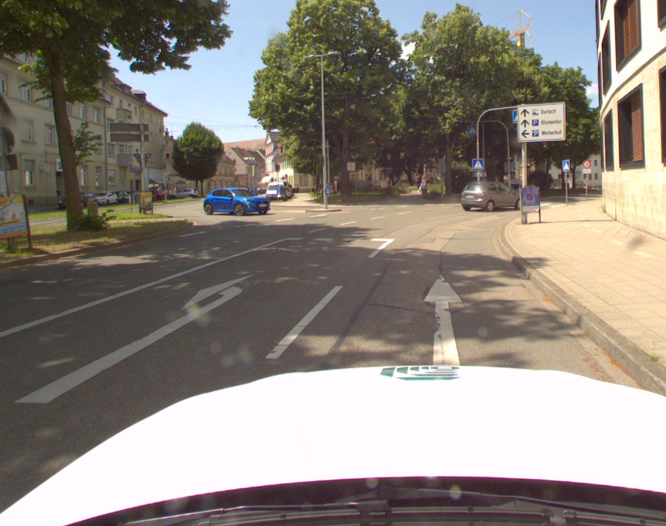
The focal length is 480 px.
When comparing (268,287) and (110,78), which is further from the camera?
(110,78)

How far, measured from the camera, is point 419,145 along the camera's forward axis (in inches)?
1632

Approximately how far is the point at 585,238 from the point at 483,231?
457 centimetres

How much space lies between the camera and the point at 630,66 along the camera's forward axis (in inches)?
456

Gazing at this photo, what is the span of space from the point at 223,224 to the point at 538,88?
37.0m

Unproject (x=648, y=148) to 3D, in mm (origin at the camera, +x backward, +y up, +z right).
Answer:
(-10479, 2662, 7703)

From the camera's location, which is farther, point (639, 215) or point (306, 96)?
point (306, 96)

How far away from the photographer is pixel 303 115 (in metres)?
33.9

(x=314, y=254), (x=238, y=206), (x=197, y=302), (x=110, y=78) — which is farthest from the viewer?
(x=238, y=206)

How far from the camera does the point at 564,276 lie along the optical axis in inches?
272

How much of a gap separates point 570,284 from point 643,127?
720cm

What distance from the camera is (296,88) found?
3545 centimetres

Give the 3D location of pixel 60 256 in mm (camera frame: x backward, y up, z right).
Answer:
(-11857, 253, -5825)

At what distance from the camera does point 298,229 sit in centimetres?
1745

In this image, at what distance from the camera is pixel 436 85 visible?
36.1 metres

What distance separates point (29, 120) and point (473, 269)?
162ft

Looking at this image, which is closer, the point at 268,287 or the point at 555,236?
the point at 268,287

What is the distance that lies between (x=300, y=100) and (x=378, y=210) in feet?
37.8

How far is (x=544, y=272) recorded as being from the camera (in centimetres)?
729

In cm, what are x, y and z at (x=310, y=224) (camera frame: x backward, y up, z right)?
(-1945, 153, -78)

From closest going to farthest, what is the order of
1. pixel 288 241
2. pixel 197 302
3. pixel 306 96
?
pixel 197 302
pixel 288 241
pixel 306 96

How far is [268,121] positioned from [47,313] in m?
32.6

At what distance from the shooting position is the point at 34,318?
21.6 ft
